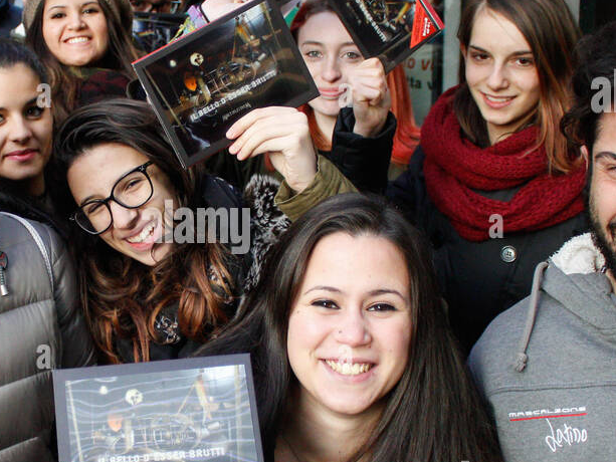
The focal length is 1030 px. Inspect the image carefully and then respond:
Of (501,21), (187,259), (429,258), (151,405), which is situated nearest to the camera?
(151,405)

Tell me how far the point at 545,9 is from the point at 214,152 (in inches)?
51.8

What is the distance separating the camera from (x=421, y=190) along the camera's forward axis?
3.76 meters

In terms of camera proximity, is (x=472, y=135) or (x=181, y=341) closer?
(x=181, y=341)

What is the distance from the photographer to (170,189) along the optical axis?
310 cm

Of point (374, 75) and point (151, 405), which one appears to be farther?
point (374, 75)

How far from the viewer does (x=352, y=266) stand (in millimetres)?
2249

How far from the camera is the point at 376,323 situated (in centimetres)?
222

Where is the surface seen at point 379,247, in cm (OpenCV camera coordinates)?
(15, 4, 228)

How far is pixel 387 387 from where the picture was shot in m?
2.21

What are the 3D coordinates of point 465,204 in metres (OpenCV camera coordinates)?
(0.51, -0.08, 3.42)

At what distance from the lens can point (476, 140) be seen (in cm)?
360

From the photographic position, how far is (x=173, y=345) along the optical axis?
9.19 ft

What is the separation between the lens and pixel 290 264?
232 cm

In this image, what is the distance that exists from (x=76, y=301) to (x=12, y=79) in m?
1.08

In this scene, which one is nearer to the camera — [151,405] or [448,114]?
[151,405]

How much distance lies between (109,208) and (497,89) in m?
1.36

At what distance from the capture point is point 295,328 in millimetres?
2249

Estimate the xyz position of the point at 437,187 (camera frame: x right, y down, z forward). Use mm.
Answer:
(435, -146, 3570)

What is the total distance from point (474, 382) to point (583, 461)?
0.96 feet

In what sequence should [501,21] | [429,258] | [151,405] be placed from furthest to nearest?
[501,21]
[429,258]
[151,405]

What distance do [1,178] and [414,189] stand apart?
4.85ft

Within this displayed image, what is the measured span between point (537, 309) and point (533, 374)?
0.57ft
